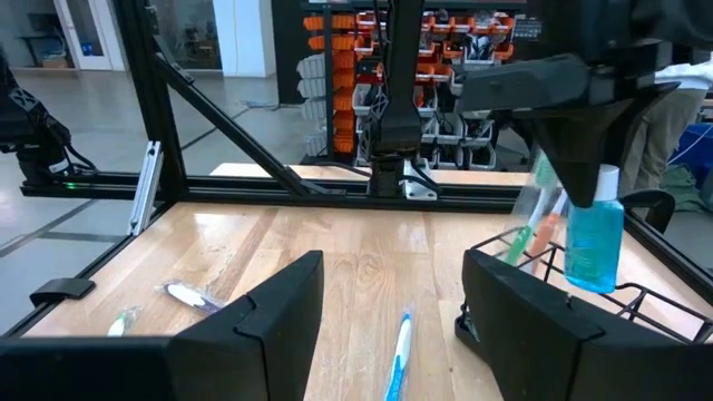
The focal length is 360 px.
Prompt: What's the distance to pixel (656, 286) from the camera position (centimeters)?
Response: 42.5 cm

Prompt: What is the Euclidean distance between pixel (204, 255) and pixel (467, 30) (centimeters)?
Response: 192.6 cm

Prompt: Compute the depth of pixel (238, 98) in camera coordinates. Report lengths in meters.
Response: 4.496 m

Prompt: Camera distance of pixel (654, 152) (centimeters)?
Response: 186.5 cm

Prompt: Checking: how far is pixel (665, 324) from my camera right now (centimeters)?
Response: 37.1 cm

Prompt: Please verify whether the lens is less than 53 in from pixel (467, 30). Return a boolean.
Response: false

